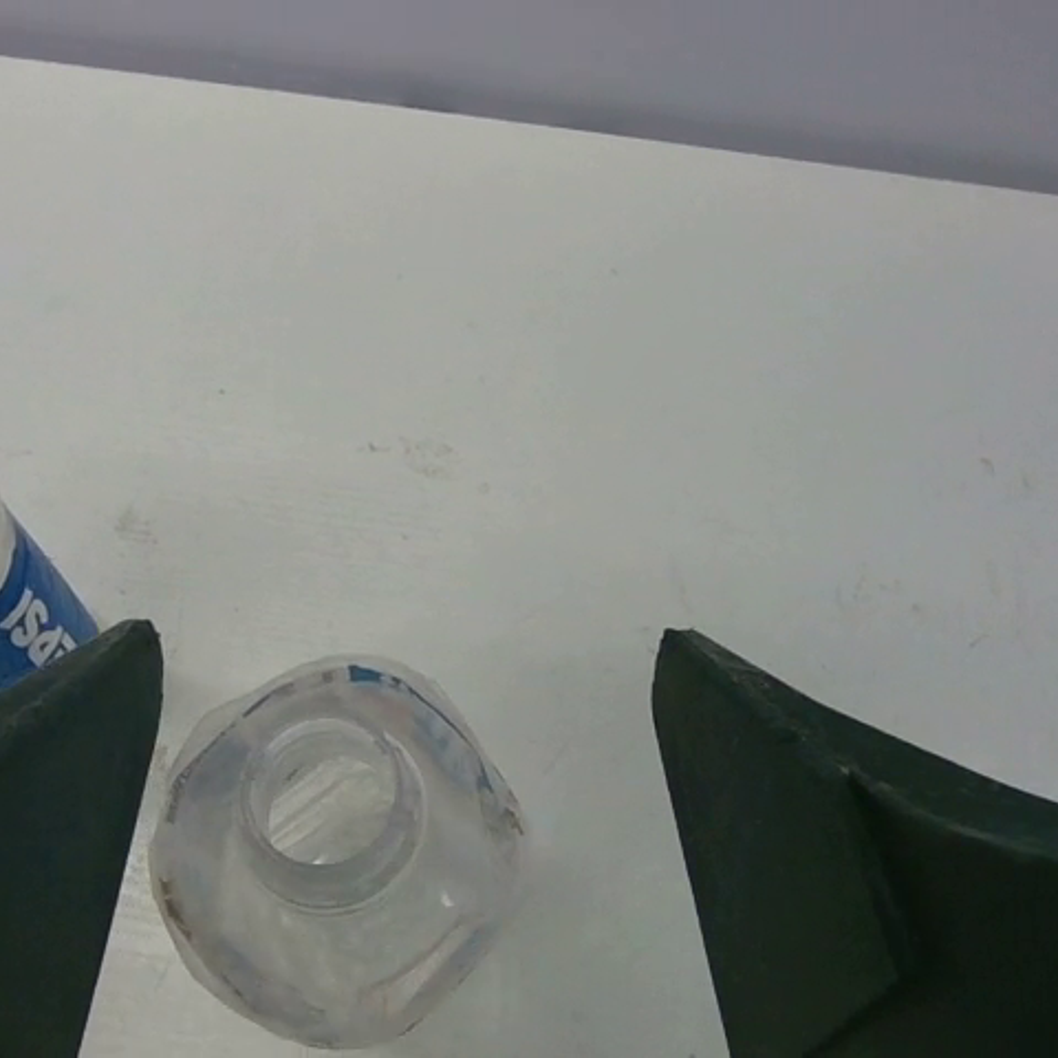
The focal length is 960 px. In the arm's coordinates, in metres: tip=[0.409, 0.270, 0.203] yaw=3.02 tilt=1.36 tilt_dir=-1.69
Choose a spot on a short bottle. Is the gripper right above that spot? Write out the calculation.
Short bottle: pixel (338, 838)
Going straight down, the gripper lands at: (411, 854)
Gap right in the image: about -0.011 m
Gap up in the image: about -0.028 m
Image right, in the arm's axes = (cos(yaw), sin(yaw)) = (cos(3.02), sin(3.02)) = (-0.993, 0.121)
Image up, in the arm's axes = (-sin(yaw), cos(yaw)) = (-0.121, -0.993)
Move = gap right * image right + gap up * image up = -0.011 * (-0.993, 0.121) + (-0.028) * (-0.121, -0.993) = (0.014, 0.026) m
Goal = tip + move = (0.409, 0.270) + (0.014, 0.026) = (0.423, 0.296) m
Length of the move = sqrt(0.014^2 + 0.026^2) = 0.030 m
Lined up (within 0.02 m)? 0.030 >= 0.02, so no
